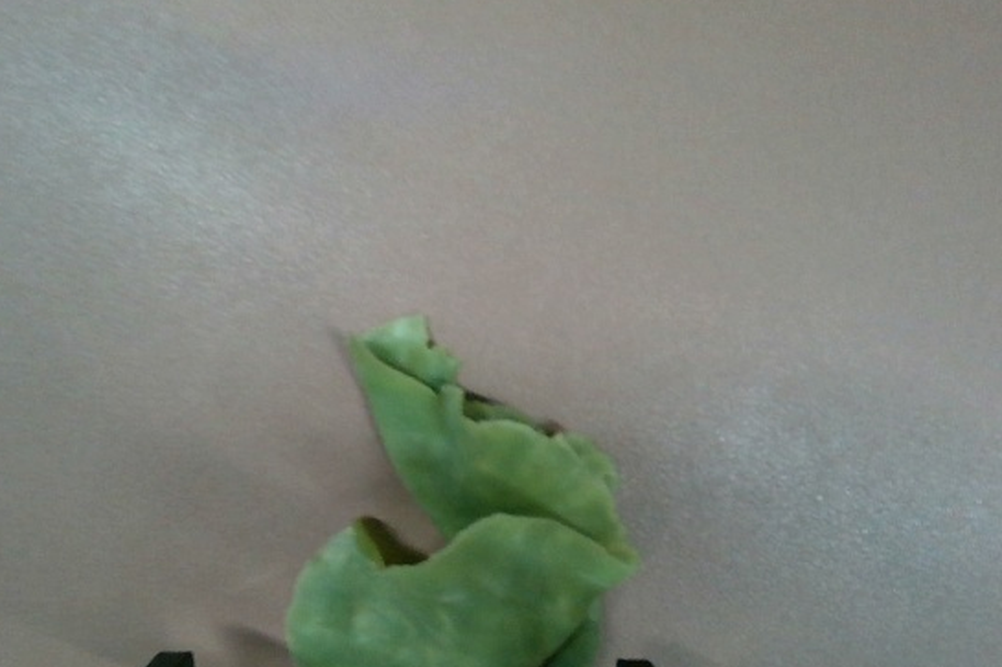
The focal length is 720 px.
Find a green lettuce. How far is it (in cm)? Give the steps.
Location: (442, 664)
Endpoints: (303, 572), (597, 641)
Apparent size = √((597 - 303)² + (641 - 572)²) = 302 px
Real size ≈ 6.6 cm
Depth = focal length · real size / apparent size = 720 · 6.6 / 302 = 15.7 cm
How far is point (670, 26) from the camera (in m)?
0.14
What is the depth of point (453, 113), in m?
0.15
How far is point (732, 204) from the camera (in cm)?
14.9
